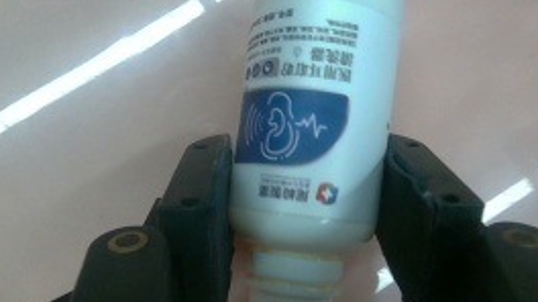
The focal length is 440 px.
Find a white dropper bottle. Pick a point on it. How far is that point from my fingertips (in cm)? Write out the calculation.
Where the fingertips would meet: pixel (299, 181), depth ≈ 10.8 cm
White dropper bottle: pixel (323, 52), depth ≈ 8.0 cm
Forward = object depth − fingertip depth = 8.0 − 10.8 = -2.8 cm
Right of the fingertips ≈ 0.3 cm
Down from the fingertips ≈ -2.2 cm
Straight-line distance = √(forward² + right² + down²) = √((-2.8)² + 0.3² + (-2.2)²) = 3.6 cm
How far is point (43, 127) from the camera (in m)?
0.108
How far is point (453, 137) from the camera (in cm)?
11.3
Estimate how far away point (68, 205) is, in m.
0.110
